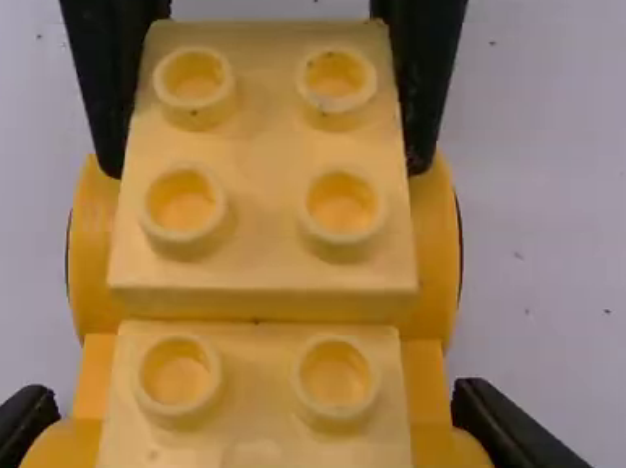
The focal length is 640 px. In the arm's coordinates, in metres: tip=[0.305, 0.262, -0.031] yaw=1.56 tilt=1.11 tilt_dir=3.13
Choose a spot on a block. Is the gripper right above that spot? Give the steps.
Block: pixel (257, 442)
Going straight down, the gripper lands at: (261, 420)
Gap right in the image ≈ 0.000 m
Gap up in the image ≈ -0.012 m
Image right, in the arm's axes = (cos(yaw), sin(yaw)) = (cos(1.56), sin(1.56)) = (0.011, 1.000)
Image up, in the arm's axes = (-sin(yaw), cos(yaw)) = (-1.000, 0.011)
Move = gap right * image right + gap up * image up = 0.000 * (0.011, 1.000) + (-0.012) * (-1.000, 0.011) = (0.012, 0.000) m
New position = tip + move = (0.305, 0.262) + (0.012, 0.000) = (0.317, 0.262) m
Distance to move = sqrt(0.012^2 + 0.000^2) = 0.012 m
Lined up (within 0.02 m)? 0.012 < 0.02, so yes
